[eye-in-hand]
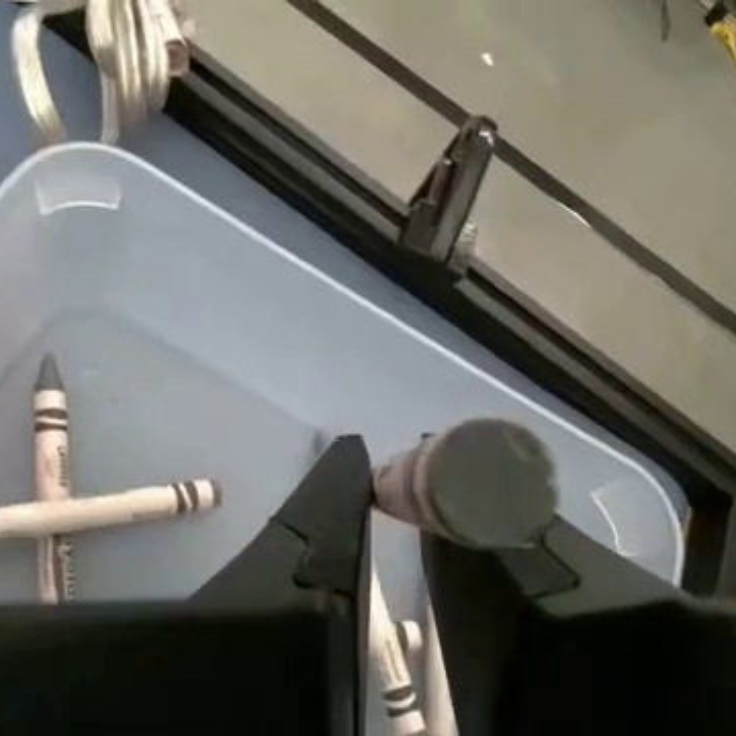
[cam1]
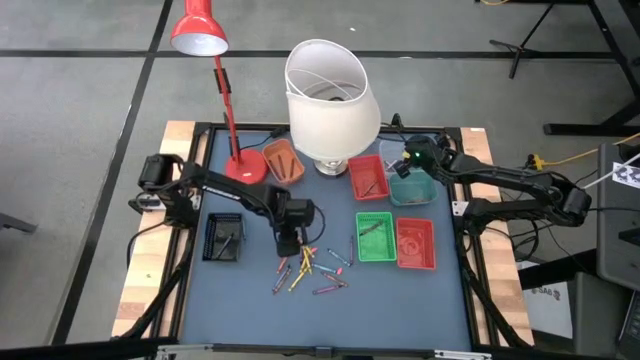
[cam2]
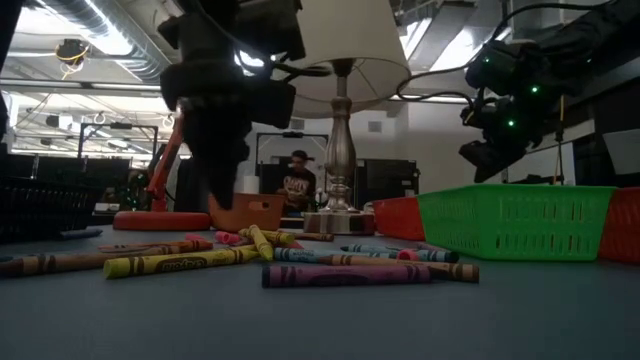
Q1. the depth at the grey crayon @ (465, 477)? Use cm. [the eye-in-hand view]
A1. Approximately 6.5 cm.

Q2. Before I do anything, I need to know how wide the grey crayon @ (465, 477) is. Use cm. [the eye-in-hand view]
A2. Approximately 1.2 cm.

